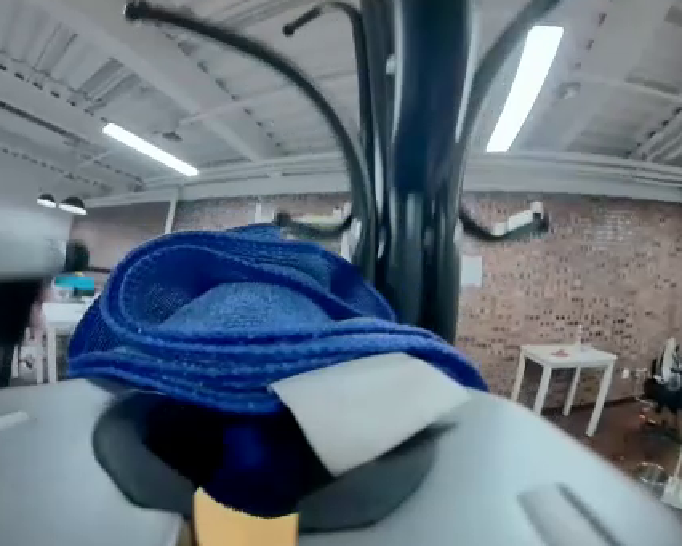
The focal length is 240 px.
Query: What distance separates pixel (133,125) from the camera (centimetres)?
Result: 176.3 cm.
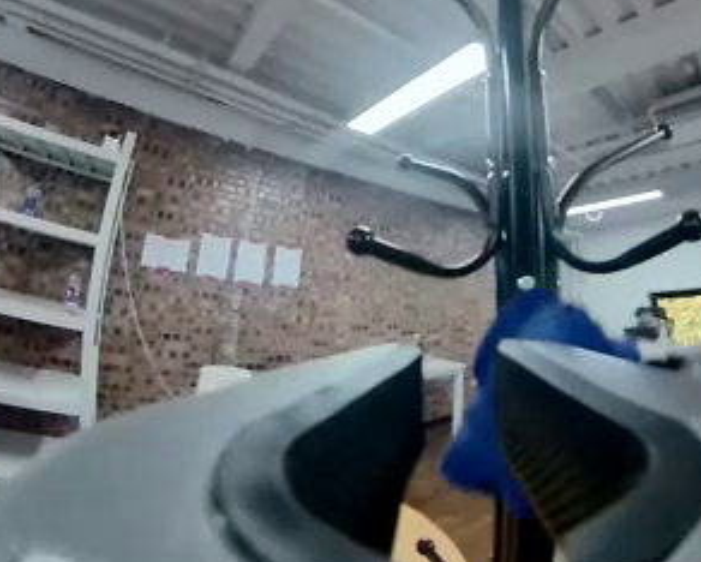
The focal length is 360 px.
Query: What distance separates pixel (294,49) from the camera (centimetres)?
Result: 204.6 cm.
